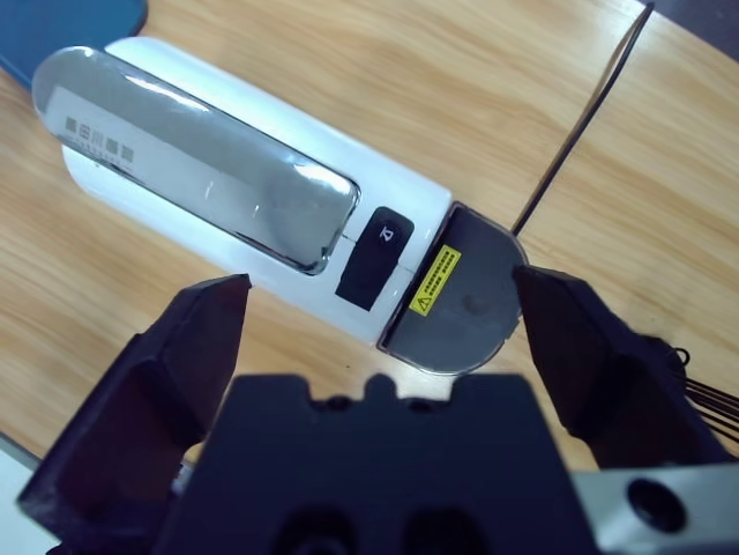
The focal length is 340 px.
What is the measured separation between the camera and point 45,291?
0.403 metres

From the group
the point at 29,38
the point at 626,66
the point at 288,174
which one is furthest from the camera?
the point at 29,38

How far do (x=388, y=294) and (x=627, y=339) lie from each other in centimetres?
10.3

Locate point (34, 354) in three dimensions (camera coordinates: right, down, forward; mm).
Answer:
(-424, 75, 410)

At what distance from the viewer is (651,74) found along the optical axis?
352mm

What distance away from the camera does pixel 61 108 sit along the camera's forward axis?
0.512ft

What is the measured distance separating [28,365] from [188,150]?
0.455 meters

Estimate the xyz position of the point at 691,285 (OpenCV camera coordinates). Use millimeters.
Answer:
(339, -9, 367)

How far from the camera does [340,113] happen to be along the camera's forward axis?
373 millimetres

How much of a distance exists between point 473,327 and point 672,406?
6.06 inches

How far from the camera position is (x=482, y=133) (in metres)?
0.367

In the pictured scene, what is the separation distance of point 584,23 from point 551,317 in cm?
42.5

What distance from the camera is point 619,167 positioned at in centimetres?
36.2

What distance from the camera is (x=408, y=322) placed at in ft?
0.708

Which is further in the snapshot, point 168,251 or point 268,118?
point 168,251

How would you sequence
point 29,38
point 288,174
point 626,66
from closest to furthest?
point 288,174
point 626,66
point 29,38

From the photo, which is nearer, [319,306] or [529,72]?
[319,306]

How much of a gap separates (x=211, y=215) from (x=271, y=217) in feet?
0.100

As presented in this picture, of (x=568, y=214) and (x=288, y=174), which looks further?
(x=568, y=214)

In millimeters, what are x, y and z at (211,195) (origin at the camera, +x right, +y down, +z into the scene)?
(-79, -46, 163)

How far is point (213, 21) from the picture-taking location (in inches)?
14.67

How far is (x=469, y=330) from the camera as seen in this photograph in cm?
21.4

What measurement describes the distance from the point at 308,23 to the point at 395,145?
0.528ft
